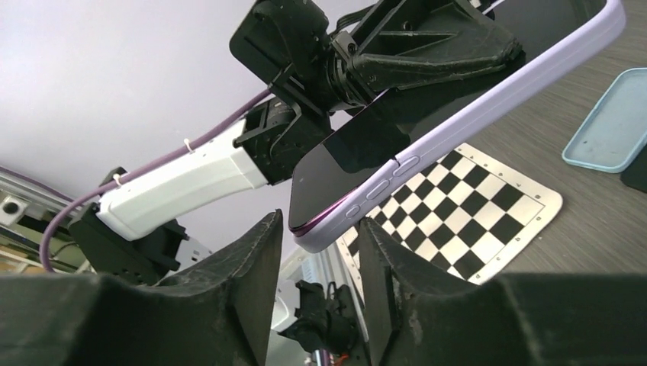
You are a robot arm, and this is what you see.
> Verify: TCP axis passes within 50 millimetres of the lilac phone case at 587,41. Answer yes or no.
No
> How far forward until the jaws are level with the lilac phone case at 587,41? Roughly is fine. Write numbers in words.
Twenty-four millimetres
